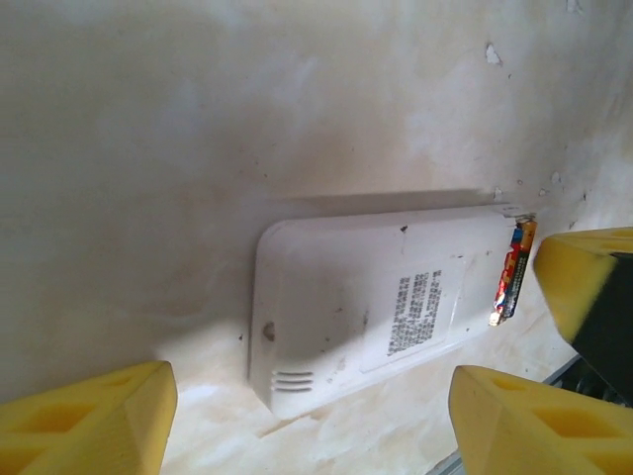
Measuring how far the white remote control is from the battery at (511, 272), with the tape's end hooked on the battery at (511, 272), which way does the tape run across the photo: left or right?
Left.
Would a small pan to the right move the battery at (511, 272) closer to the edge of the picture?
No.
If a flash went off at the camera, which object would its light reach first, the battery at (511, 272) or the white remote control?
The white remote control.
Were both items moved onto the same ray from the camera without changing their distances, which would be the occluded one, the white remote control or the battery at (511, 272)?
The battery.
